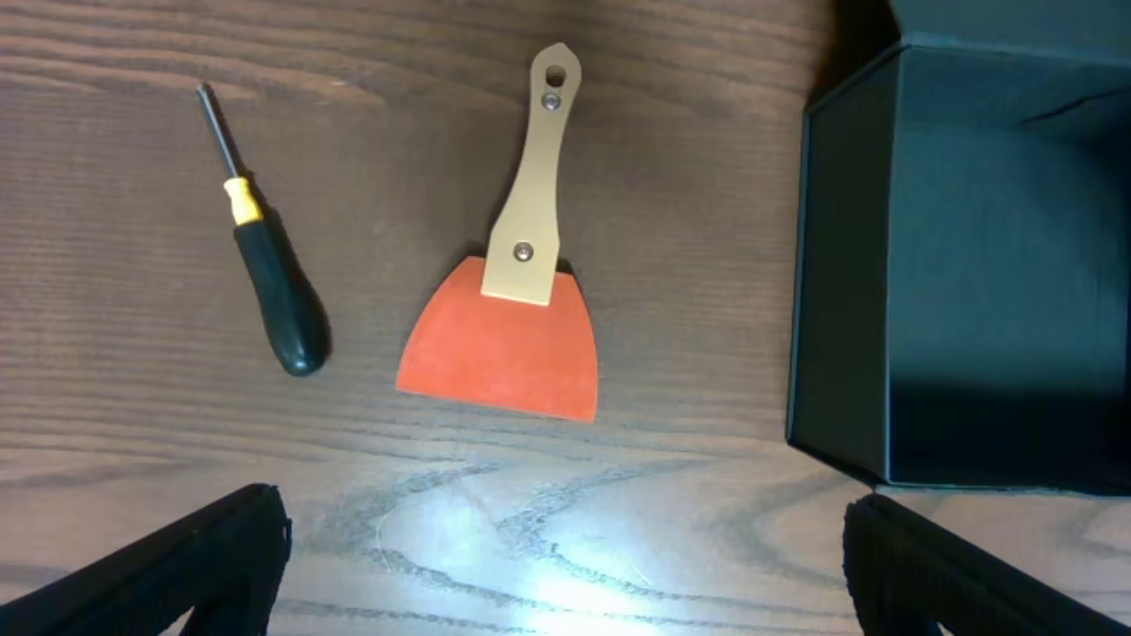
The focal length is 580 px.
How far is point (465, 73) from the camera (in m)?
0.290
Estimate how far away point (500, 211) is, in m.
0.292
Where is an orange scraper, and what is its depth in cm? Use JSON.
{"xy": [500, 352], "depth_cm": 27.9}
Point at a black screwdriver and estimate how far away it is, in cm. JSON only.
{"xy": [296, 327], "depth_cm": 26.5}
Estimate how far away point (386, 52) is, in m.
0.287
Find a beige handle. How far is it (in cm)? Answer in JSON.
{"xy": [523, 246], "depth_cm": 27.9}
